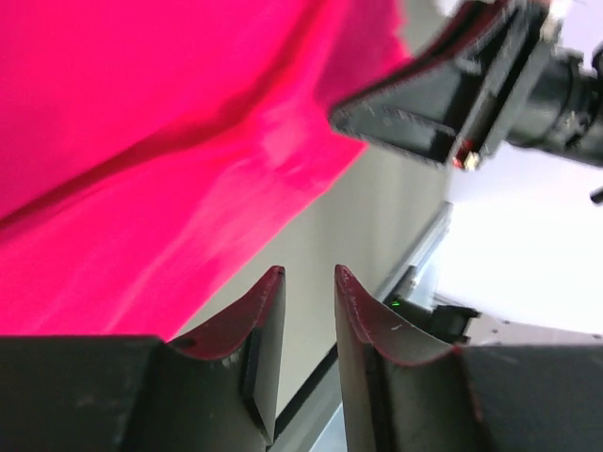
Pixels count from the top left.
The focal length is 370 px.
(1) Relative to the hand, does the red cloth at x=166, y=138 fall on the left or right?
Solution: Left.
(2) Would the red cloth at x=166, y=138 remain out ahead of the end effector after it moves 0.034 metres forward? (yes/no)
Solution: Yes.
